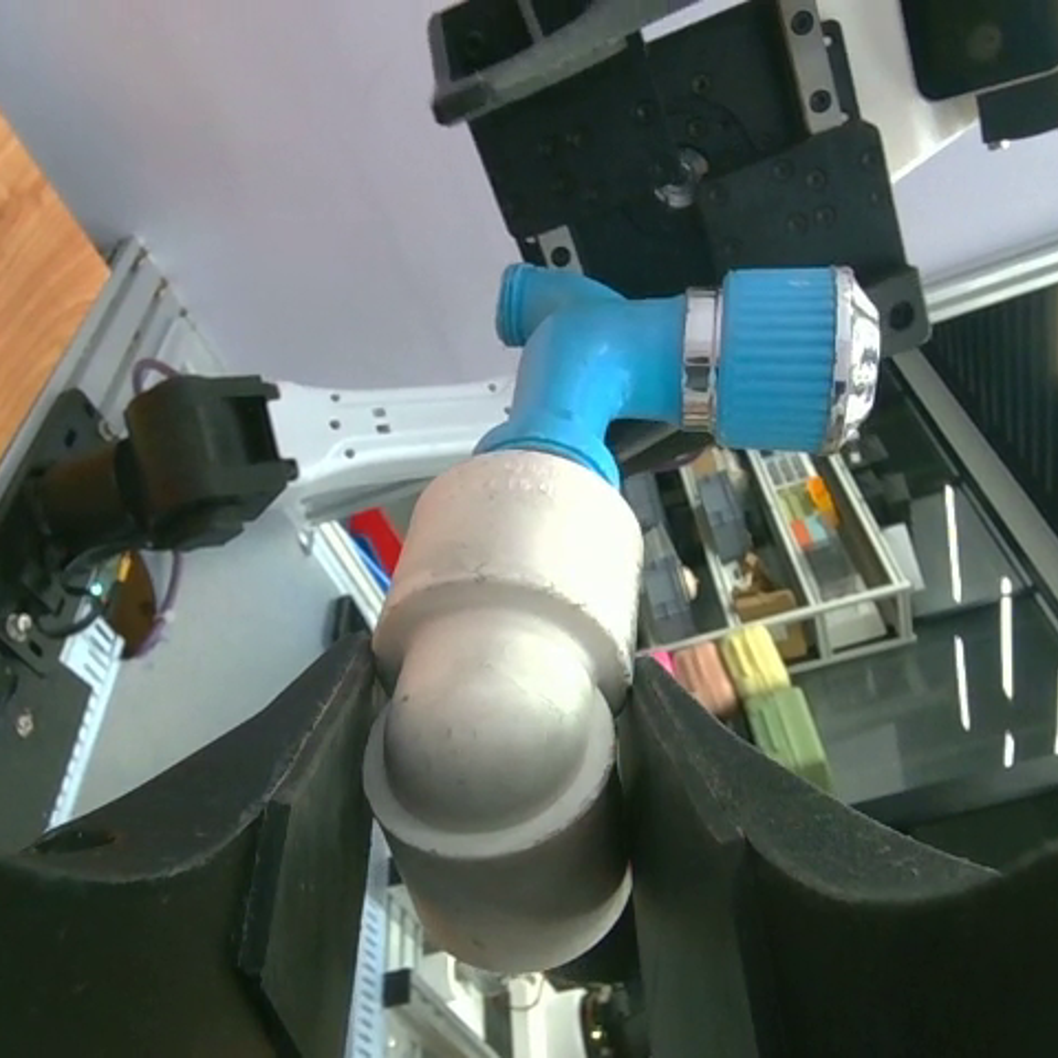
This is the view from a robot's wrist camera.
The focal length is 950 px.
Check the length of the white fitting.
(A) 505 millimetres
(B) 266 millimetres
(C) 74 millimetres
(D) 141 millimetres
C
13 millimetres of clearance, enough for the white fitting?
(A) Yes
(B) No
B
distance camera the white fitting
(A) 124 millimetres
(B) 72 millimetres
A
